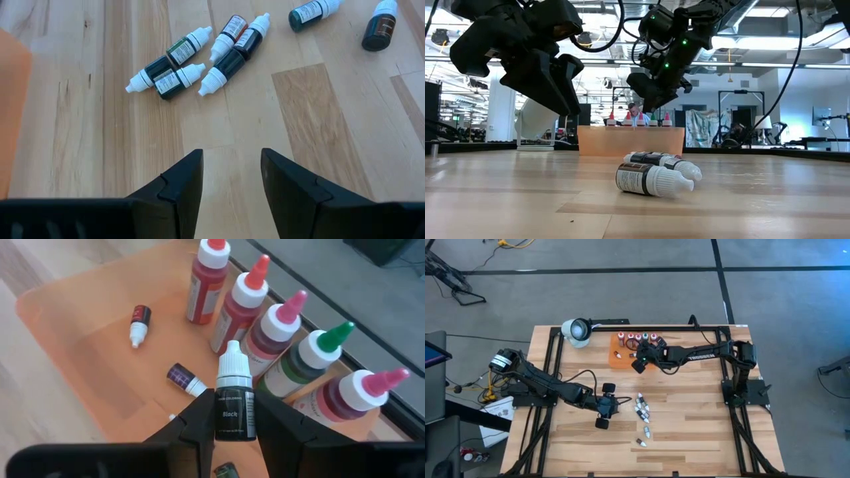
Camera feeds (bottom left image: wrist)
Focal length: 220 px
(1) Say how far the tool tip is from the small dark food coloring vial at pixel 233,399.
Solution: 1.4 cm
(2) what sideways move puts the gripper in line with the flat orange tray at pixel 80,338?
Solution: 15.0 cm to the left
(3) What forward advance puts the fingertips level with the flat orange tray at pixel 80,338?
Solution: 12.2 cm
